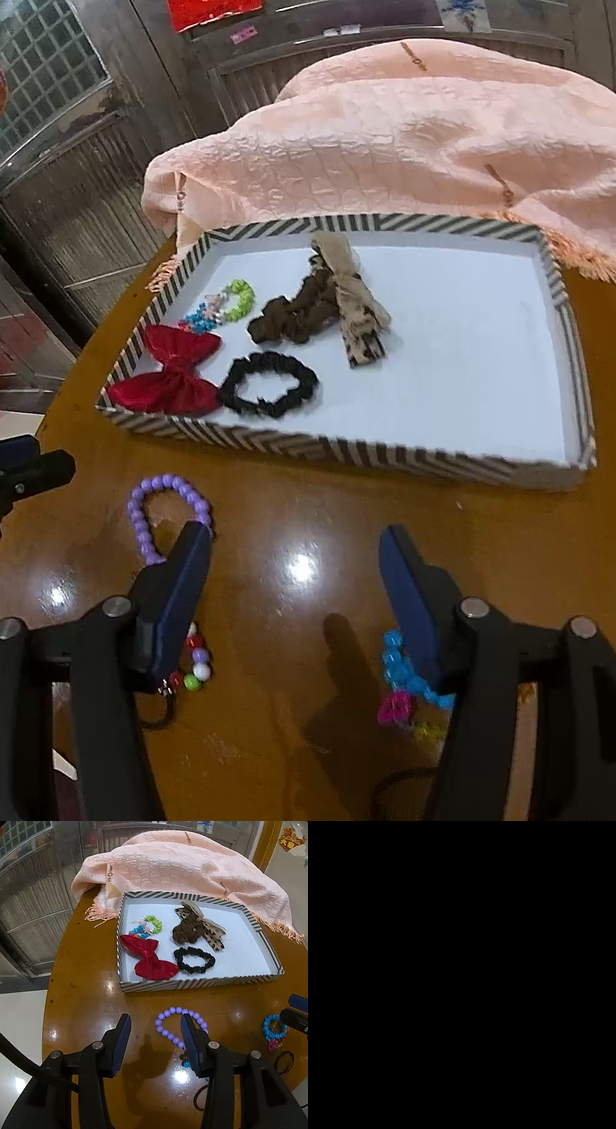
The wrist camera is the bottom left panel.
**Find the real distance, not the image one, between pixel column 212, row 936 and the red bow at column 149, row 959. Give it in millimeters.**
148 millimetres.

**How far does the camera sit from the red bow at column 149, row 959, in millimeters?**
210 millimetres.

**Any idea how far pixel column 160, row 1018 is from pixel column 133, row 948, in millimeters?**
114 millimetres.

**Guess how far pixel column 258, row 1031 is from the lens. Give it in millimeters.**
194 millimetres.

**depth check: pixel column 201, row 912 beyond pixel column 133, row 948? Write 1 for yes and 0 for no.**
1

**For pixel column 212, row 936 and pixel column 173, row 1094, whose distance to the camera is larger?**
Pixel column 212, row 936.

